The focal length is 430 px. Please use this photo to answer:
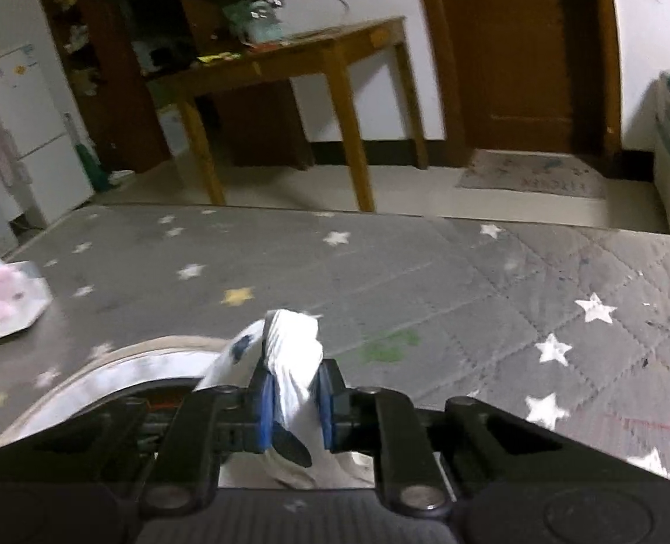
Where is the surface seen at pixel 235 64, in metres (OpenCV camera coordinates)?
(-0.342, -0.743, 1.389)

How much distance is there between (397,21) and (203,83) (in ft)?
2.978

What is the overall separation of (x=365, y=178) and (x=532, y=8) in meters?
1.228

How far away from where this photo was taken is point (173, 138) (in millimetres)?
3485

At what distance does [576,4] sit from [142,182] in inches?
121.49

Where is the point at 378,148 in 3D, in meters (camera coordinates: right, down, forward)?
(0.240, -0.652, 2.229)

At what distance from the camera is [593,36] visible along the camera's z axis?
151.1 cm

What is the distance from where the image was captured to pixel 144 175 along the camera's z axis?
3.197 meters

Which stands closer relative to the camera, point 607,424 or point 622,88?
point 607,424

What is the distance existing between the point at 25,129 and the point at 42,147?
0.207 m

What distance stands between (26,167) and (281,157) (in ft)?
6.193

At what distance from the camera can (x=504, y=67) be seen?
6.016ft

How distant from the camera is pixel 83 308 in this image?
1.284ft

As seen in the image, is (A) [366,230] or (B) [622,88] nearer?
(A) [366,230]

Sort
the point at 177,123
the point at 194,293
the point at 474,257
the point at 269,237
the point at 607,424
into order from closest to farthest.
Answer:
1. the point at 607,424
2. the point at 474,257
3. the point at 194,293
4. the point at 269,237
5. the point at 177,123

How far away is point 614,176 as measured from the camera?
165.6 cm

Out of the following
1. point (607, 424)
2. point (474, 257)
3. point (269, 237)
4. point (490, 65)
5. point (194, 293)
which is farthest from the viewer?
point (490, 65)

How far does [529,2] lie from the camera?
5.183ft

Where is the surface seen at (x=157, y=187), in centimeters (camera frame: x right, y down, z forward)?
(-125.0, -60.2, 283.6)

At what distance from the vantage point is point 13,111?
90.00 inches

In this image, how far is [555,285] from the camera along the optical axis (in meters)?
0.277

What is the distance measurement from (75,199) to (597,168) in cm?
344.9

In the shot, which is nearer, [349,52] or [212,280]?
[212,280]
